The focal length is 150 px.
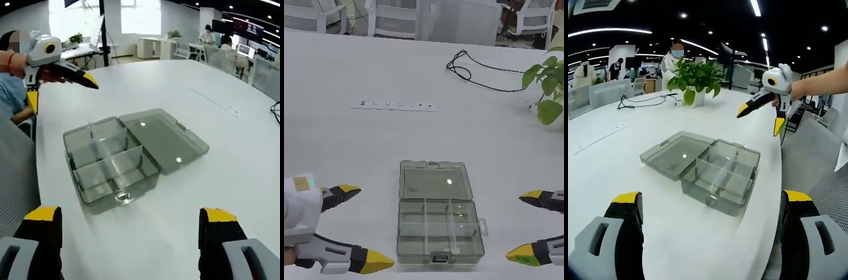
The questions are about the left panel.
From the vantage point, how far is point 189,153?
261 mm

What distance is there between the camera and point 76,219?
184 mm

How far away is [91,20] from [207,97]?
481.8cm

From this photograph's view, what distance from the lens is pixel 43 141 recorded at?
1.016 feet

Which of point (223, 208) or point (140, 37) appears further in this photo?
point (140, 37)

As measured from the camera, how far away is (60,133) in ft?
1.09

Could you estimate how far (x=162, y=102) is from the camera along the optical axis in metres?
0.46

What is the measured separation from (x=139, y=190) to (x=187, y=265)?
0.13 metres

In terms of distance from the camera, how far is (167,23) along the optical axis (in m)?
4.23

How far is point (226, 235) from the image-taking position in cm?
8.7

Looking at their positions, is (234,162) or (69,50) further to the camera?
(69,50)

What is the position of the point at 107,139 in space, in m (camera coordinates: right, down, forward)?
(-0.059, -0.001, 0.260)

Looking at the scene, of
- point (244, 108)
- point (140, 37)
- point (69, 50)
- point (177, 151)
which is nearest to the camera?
point (177, 151)

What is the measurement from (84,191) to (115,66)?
80.5 centimetres

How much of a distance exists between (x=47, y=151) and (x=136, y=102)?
11.50 inches

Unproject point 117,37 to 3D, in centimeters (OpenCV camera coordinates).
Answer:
(-68.1, -337.8, 400.7)

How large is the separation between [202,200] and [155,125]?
182mm

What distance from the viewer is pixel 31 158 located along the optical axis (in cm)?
27.5

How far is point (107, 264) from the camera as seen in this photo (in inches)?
5.46

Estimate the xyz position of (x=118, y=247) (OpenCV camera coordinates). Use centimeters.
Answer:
(-2.7, 14.4, 15.8)

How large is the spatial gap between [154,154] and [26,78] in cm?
31.0

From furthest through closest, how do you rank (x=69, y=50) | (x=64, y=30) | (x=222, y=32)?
1. (x=64, y=30)
2. (x=222, y=32)
3. (x=69, y=50)

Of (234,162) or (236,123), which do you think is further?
(236,123)
